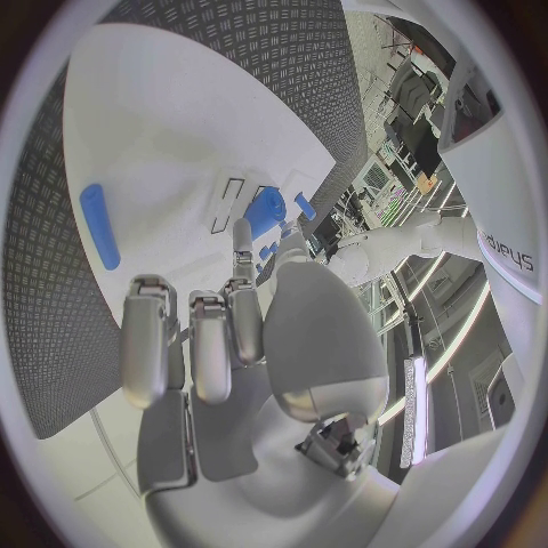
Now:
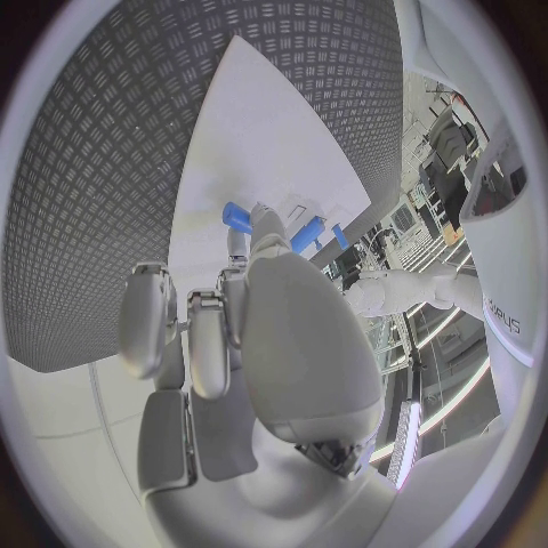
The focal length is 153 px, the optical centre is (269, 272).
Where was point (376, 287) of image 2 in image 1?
[357, 252]
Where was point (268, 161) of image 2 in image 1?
[172, 136]
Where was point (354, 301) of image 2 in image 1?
[335, 273]
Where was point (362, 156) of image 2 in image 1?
[309, 103]
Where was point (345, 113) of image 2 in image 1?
[265, 47]
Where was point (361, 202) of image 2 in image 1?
[325, 166]
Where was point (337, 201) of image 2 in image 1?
[291, 166]
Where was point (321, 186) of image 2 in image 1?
[261, 150]
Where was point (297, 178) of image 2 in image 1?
[222, 146]
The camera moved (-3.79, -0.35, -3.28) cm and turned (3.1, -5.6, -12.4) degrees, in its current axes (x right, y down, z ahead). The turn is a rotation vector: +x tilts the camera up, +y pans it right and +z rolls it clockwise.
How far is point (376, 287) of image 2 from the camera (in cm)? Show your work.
In image 1: (357, 252)
Lens distortion: too large to triangulate
Depth by eye ≈ 36.4 cm
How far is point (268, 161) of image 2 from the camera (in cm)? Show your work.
In image 1: (172, 136)
Lens distortion: too large to triangulate
Depth by eye ≈ 11.2 cm
